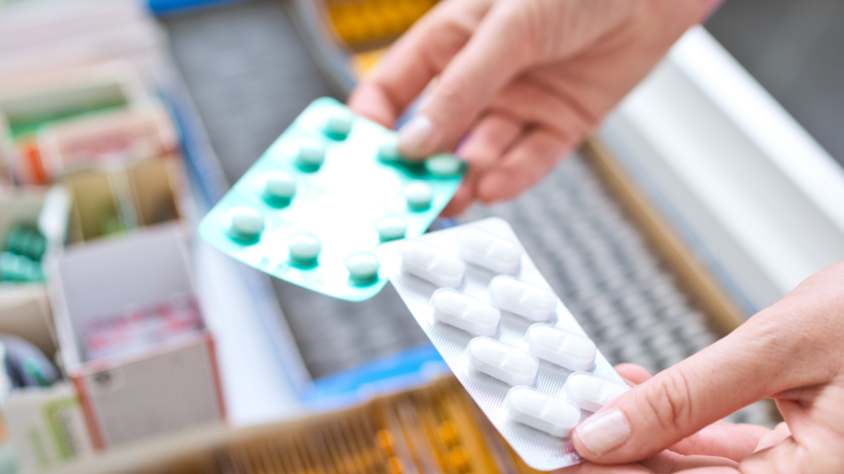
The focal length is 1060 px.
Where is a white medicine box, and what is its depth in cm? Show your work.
Location: (135, 334)
Edge pixels: (110, 238), (158, 433)
Size in pixels = sqrt((158 - 110)^2 + (433 - 238)^2) = 201 px
True size ≈ 7.9 cm
Distance from the camera = focal length * true size / size in pixels = 1060 * 7.9 / 201 = 41.7 cm
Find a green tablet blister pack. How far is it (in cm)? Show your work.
Location: (329, 202)
Edge pixels: (205, 239), (461, 163)
Size in pixels = sqrt((461 - 205)^2 + (239 - 163)^2) = 267 px
True size ≈ 8.6 cm
Distance from the camera = focal length * true size / size in pixels = 1060 * 8.6 / 267 = 34.1 cm
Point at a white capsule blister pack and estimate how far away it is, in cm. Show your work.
Location: (504, 334)
Edge pixels: (425, 234), (580, 461)
Size in pixels = sqrt((580 - 425)^2 + (461 - 234)^2) = 275 px
True size ≈ 7.7 cm
Distance from the camera = focal length * true size / size in pixels = 1060 * 7.7 / 275 = 29.7 cm
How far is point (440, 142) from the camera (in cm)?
37.4
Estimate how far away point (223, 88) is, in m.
0.593
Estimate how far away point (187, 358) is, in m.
0.393
